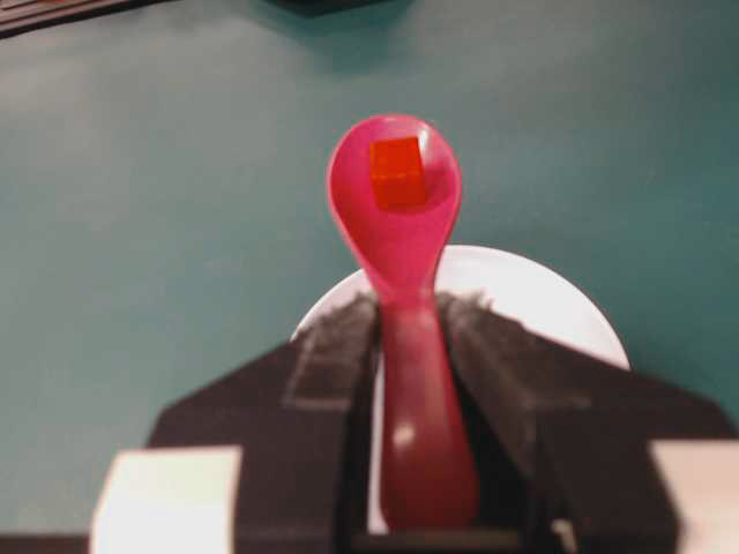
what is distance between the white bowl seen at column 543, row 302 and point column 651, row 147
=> Somewhere around 16.6 cm.
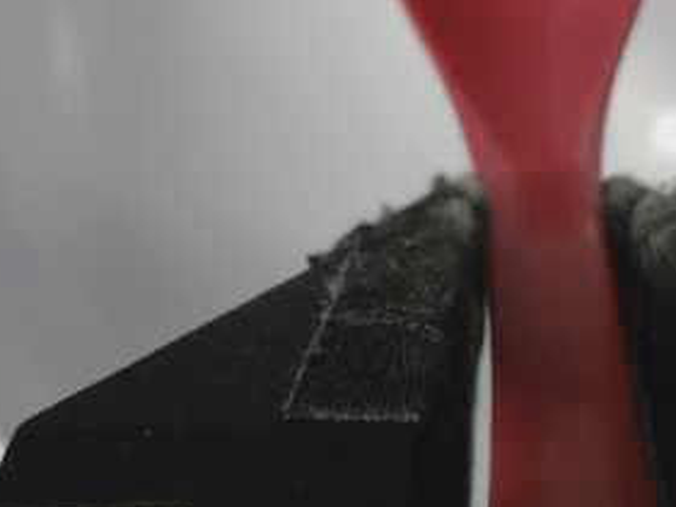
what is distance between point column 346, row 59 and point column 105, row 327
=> Somewhere around 5.7 cm.
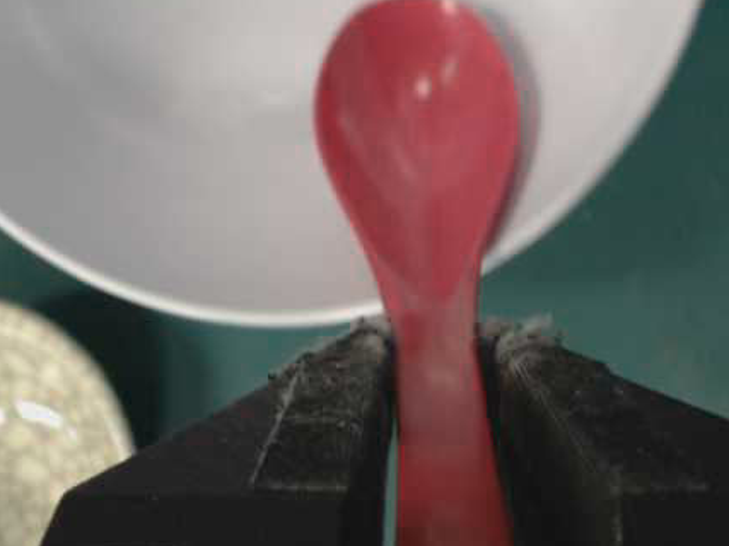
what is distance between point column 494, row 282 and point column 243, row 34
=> Somewhere around 8.2 cm.
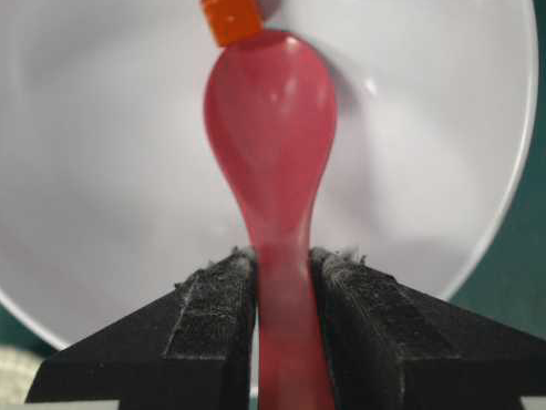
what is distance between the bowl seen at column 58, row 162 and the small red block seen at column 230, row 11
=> Somewhere around 6.8 cm.
